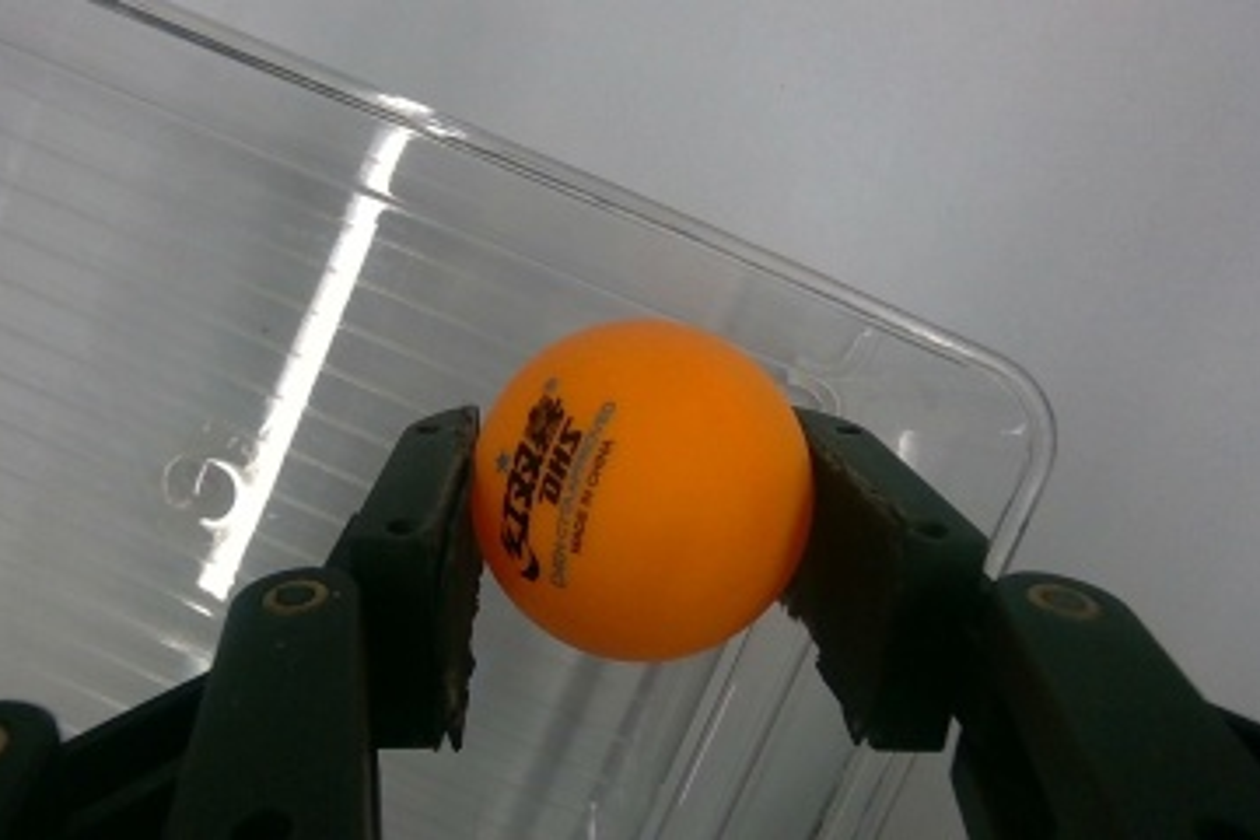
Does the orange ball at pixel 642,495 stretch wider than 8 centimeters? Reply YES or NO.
NO.
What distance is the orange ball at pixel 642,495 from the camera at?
7.2 centimeters or so.
